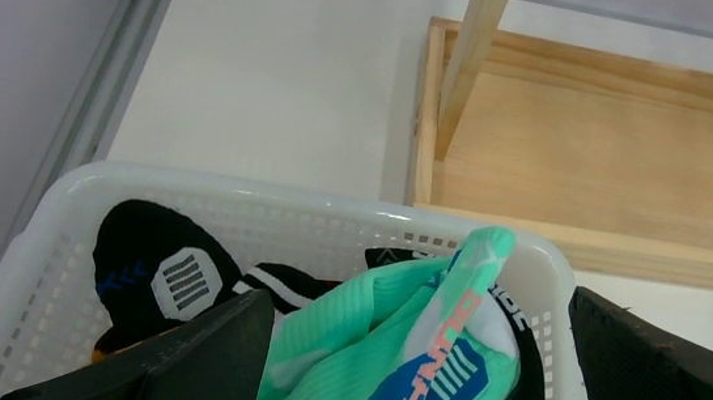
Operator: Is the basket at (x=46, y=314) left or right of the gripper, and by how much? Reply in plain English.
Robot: It's 21.7 cm left.
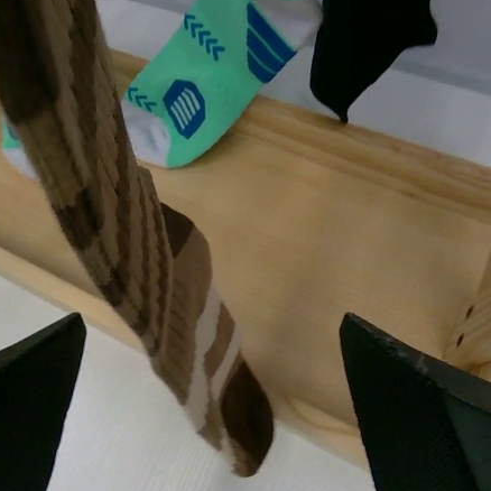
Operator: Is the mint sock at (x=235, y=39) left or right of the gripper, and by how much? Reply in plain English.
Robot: It's 1.5 cm right.
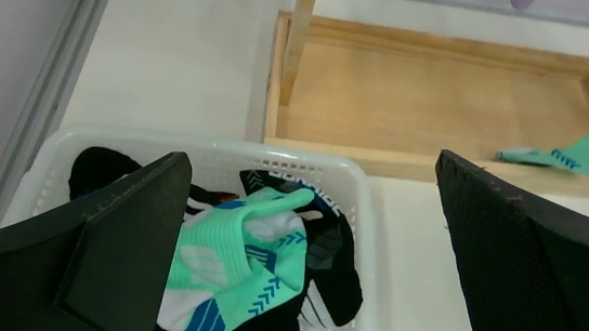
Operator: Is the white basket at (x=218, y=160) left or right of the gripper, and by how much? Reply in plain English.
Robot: It's 10.1 cm left.
